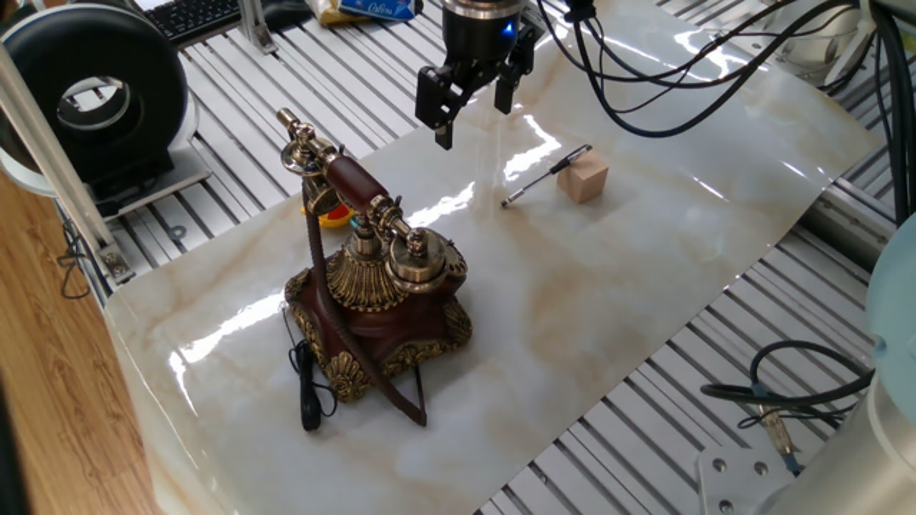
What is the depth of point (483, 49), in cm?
62.3
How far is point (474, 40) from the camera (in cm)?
61.7
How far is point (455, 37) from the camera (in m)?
0.624
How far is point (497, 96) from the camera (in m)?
0.754
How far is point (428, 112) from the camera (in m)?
0.661
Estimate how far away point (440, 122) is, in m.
0.686
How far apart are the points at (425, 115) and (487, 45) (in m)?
0.096
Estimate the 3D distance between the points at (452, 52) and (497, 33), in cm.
4.9
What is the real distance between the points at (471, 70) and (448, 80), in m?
0.033
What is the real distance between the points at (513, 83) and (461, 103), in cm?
8.2
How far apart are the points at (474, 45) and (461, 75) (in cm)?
4.1
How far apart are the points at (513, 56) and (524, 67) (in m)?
0.019
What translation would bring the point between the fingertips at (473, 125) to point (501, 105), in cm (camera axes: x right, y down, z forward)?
3.3, -2.5, 1.3
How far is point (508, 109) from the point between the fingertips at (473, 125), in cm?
4.6
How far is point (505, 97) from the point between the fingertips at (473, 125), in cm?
4.8
